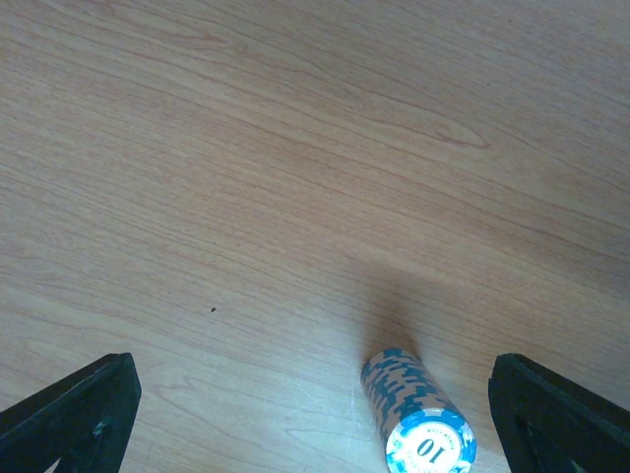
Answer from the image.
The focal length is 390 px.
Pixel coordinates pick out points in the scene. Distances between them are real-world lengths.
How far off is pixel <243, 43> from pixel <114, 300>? 16.4 cm.
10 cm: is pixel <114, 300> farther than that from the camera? Yes.
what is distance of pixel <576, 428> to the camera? 6.5 cm.
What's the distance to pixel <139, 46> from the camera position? 21.0 cm.
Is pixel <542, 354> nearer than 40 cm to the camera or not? Yes.
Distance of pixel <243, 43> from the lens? 21.1 cm.
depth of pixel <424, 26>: 21.2 cm.
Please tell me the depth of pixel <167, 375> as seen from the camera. 23.0 cm.
